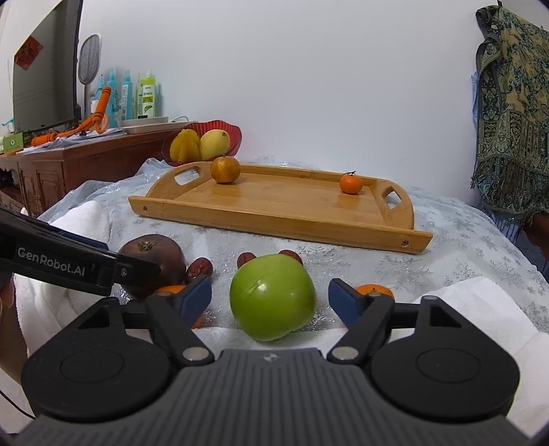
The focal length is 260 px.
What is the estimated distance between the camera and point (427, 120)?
60.1 centimetres

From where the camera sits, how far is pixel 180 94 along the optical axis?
2.735 ft

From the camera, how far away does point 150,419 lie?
3.3 centimetres

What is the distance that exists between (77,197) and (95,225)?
0.25 metres

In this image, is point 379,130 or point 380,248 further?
point 379,130

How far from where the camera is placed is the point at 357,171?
2.400ft

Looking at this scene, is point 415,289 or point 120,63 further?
point 120,63

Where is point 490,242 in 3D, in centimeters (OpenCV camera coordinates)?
(33.3, 3.5, 28.4)

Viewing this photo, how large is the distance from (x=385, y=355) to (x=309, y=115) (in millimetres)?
757

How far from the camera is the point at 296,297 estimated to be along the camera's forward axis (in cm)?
14.2

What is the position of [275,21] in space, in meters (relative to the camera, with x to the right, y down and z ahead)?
(0.010, -0.626, 0.633)

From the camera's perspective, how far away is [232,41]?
700 mm

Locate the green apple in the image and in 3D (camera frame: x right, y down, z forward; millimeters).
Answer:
[273,297], at (1, 44, 139)

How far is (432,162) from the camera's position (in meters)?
0.64

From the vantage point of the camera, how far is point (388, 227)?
247 mm

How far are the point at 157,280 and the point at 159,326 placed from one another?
114mm

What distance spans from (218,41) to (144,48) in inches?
15.07

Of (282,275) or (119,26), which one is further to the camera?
(119,26)
